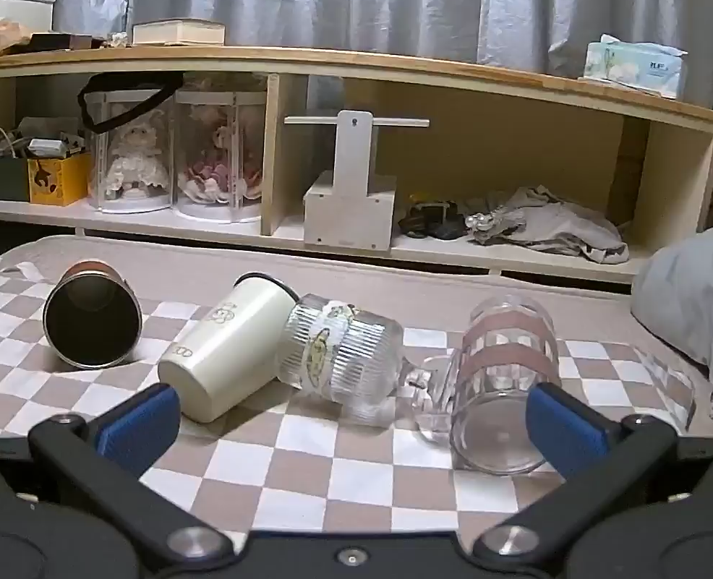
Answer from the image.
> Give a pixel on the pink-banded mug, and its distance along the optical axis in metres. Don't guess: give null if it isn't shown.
column 498, row 389, 0.328 m
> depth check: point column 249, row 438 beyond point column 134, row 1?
nope
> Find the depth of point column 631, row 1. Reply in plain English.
The depth is 0.912 m.
